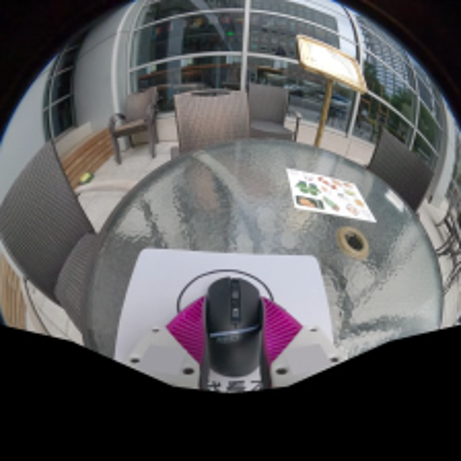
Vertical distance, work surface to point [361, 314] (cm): 0.0
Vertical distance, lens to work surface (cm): 21.4
